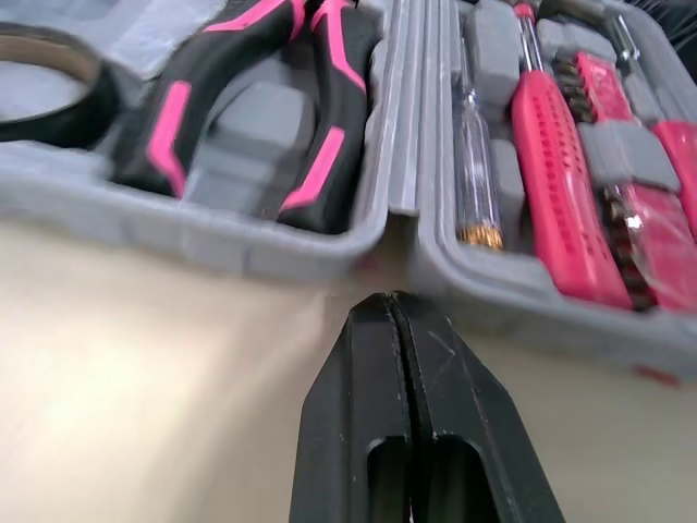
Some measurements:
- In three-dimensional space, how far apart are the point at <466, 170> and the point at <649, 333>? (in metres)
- 0.059 metres
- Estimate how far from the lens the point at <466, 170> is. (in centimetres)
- 11.9 centimetres
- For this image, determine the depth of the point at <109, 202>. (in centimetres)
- 8.2 centimetres
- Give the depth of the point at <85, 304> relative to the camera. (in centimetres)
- 9.2 centimetres
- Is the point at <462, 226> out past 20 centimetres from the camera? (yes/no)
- no
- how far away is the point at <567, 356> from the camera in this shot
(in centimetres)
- 10.9 centimetres
